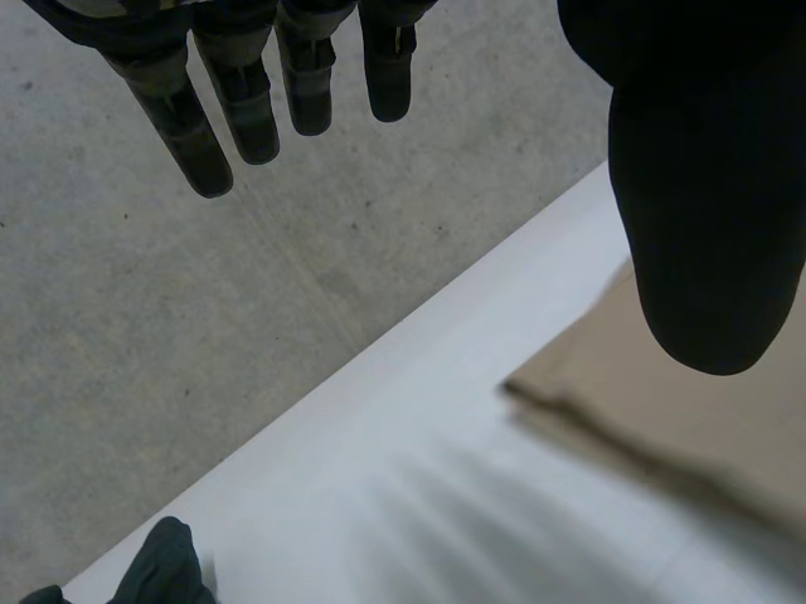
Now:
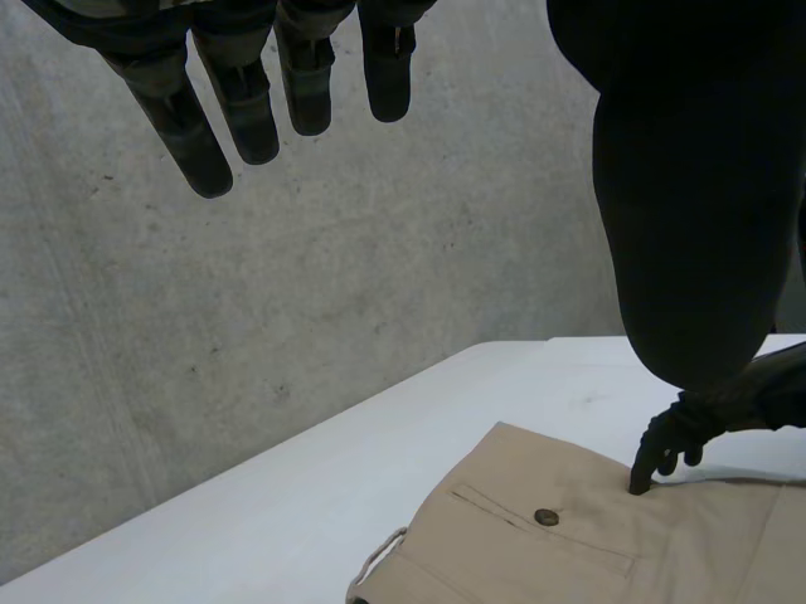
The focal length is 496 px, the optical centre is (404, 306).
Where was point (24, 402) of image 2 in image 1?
[228, 281]
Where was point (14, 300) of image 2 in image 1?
[189, 195]
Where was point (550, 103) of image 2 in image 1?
out of view
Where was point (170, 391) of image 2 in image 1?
[341, 250]
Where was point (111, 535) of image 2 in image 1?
[331, 380]
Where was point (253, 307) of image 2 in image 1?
[391, 153]
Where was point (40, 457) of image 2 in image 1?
[256, 325]
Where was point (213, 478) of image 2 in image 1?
[401, 322]
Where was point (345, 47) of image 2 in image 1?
out of view
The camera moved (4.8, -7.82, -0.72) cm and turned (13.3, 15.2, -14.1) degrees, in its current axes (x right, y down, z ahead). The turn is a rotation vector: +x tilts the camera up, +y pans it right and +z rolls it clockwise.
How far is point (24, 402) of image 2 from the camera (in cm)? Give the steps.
In image 1: (228, 281)
Lens distortion: small
With the camera's turn undone = (228, 281) rotated by (-13.3, -15.2, 14.1) degrees = (58, 334)
Parallax in y = 334 - 402 = -68 px
Pixels from centre = 334 - 306 = 28 px
Depth = (focal length * move down - pixels from centre * move ahead) / parallax = (496 * (-7.82) - 28 * (-0.72)) / (-68) = (-3878.72 - (-20.16)) / (-68) = -3858.56 / (-68) = 56.7 cm
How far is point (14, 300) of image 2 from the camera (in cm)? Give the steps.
In image 1: (189, 195)
Lens distortion: small
With the camera's turn undone = (189, 195) rotated by (-13.3, -15.2, 14.1) degrees = (48, 231)
Parallax in y = 231 - 300 = -69 px
Pixels from centre = 231 - 306 = -75 px
Depth = (focal length * move down - pixels from centre * move ahead) / parallax = (496 * (-7.82) - (-75) * (-0.72)) / (-69) = (-3878.72 - 54) / (-69) = -3932.72 / (-69) = 57.0 cm
